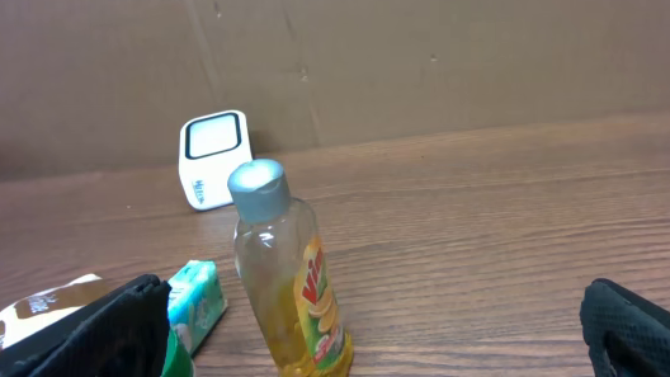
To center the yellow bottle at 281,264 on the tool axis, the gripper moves 0.060 m to the left and 0.085 m down.
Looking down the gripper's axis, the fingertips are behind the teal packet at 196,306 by 0.166 m.
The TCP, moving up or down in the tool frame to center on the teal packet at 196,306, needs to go 0.176 m down.
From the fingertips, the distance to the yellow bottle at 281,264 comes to 0.151 m.
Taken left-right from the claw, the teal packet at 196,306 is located 0.150 m to the left.
